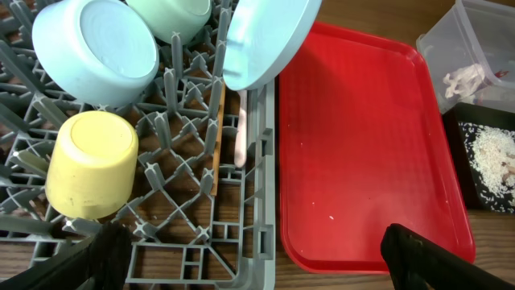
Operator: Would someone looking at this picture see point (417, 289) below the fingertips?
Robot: Yes.
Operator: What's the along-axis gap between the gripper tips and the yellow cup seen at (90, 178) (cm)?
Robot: About 9.8cm.
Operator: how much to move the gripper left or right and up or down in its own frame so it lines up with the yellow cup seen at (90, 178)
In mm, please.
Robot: 129mm left, 39mm down.
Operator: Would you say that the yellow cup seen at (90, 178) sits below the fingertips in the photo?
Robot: No.
